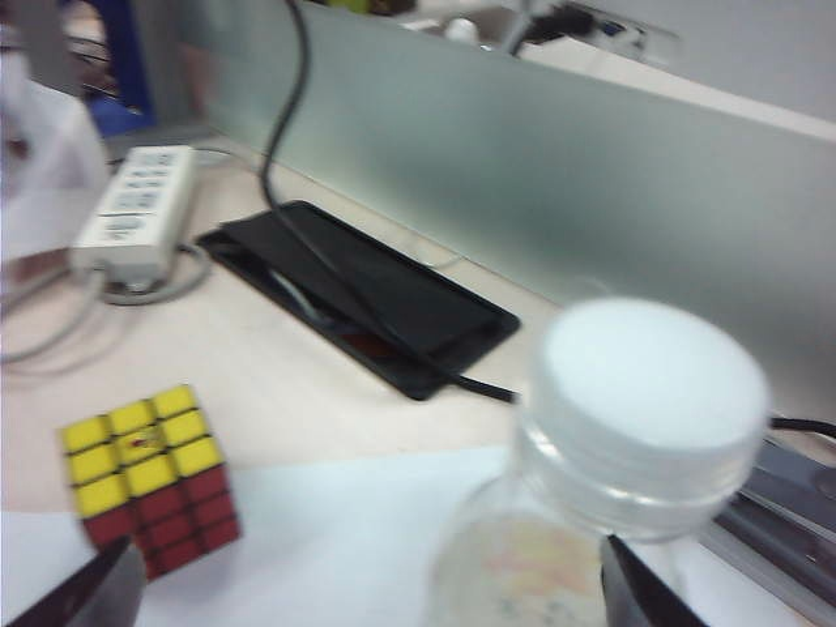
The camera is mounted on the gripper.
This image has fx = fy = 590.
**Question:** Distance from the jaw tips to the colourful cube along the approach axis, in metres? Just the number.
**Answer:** 0.117

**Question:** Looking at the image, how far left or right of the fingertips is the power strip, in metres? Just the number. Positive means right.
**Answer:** -0.208

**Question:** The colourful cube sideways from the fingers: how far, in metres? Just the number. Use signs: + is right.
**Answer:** -0.112

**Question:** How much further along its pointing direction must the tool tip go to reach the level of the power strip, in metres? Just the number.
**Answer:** 0.321

